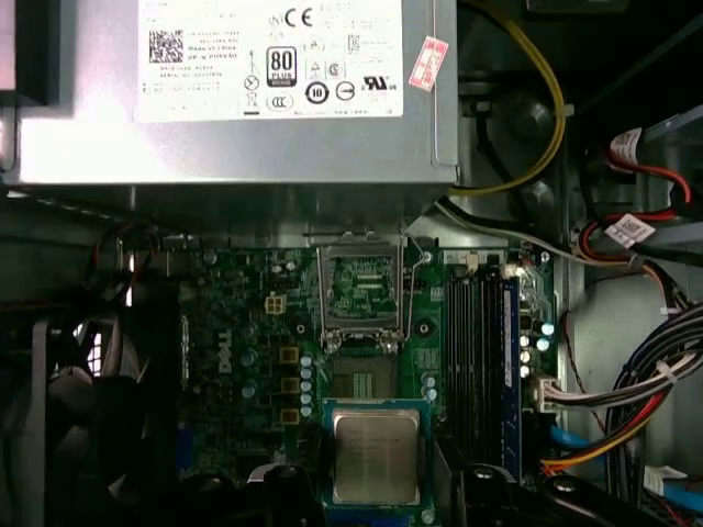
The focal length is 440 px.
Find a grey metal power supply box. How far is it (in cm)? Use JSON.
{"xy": [279, 107], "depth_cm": 12.6}
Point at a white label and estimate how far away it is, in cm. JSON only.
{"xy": [218, 59], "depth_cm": 12.6}
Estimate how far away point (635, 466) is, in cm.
20.8
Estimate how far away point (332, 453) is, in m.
0.148
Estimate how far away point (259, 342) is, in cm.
26.5
